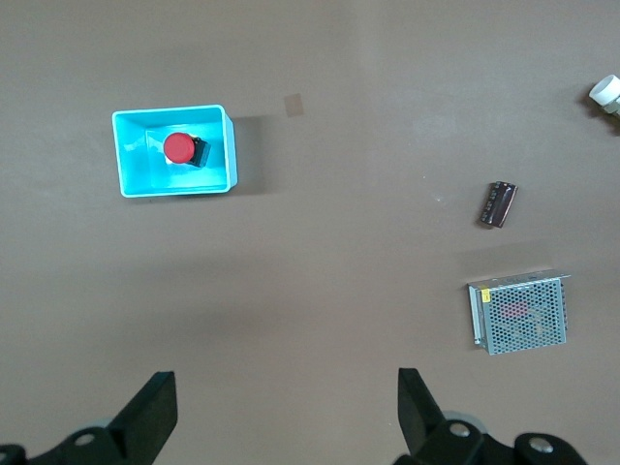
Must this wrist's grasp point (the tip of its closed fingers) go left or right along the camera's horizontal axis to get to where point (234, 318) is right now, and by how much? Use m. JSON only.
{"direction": "left", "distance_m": 0.110}

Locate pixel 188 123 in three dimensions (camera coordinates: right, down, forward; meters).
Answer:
(-0.178, -0.162, 0.535)

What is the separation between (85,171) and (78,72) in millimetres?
141

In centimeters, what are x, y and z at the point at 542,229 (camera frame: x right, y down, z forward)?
(33.4, -1.1, 54.1)

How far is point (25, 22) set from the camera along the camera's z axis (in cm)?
52.6

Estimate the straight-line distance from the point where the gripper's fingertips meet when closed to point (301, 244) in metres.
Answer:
0.397

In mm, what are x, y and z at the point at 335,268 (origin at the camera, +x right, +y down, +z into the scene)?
(34, 48, 561)

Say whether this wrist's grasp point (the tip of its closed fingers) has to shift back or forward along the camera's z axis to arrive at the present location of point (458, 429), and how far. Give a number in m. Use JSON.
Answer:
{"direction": "back", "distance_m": 0.061}

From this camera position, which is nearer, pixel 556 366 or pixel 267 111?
pixel 267 111

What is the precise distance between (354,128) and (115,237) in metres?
0.392

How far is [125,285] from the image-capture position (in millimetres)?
578

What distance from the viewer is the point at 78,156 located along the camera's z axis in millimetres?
551

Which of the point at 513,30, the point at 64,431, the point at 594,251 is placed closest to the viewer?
the point at 513,30

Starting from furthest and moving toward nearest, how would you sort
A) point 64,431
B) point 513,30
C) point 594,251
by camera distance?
1. point 64,431
2. point 594,251
3. point 513,30

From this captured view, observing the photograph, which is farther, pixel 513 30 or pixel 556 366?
pixel 556 366

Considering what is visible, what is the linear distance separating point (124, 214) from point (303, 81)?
0.329 meters

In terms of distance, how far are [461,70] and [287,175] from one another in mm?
282

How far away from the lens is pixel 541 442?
3.75 inches

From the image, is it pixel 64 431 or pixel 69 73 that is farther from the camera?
pixel 64 431

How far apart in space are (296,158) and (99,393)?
1.629 feet

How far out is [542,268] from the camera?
1.802 ft

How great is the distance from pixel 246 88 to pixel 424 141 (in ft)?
0.862

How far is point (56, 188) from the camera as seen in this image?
56.0 cm

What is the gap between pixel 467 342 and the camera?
1.871 ft

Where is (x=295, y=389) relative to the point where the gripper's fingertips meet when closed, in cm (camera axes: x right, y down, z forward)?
(-1.7, 18.0, 42.8)

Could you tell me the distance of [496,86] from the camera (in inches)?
20.25

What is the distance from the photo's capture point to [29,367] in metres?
0.605
